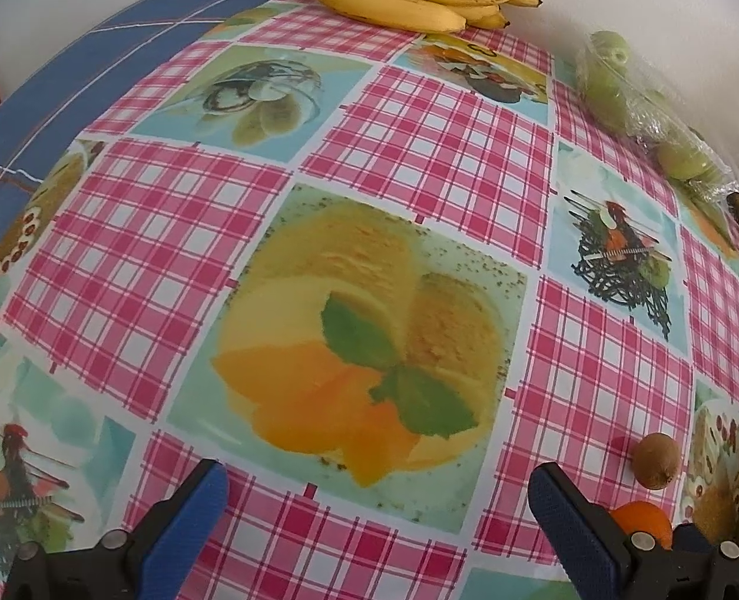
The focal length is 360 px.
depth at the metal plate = Not in view.
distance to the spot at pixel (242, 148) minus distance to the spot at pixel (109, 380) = 5.5 cm.
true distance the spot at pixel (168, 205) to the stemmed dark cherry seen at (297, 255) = Not in view.
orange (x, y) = (642, 521)
